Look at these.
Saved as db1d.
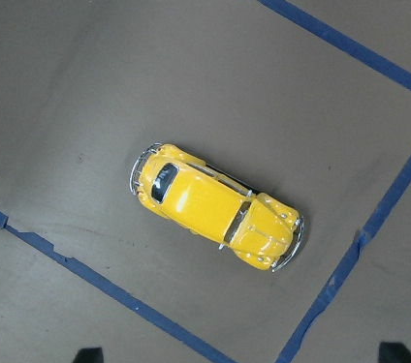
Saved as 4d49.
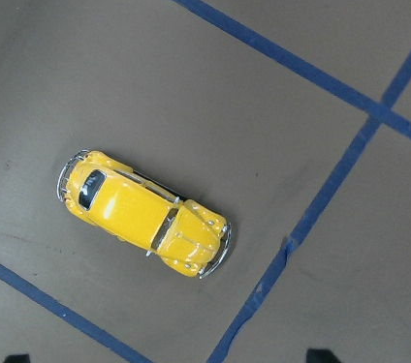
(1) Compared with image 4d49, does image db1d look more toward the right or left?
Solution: left
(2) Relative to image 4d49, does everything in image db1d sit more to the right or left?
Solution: right
